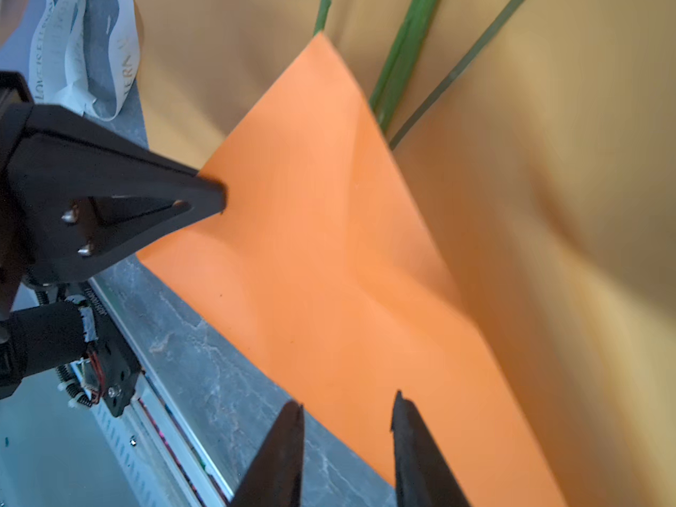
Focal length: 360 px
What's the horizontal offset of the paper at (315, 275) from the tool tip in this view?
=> left: 1.3 cm
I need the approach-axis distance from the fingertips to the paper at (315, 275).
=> about 8.9 cm
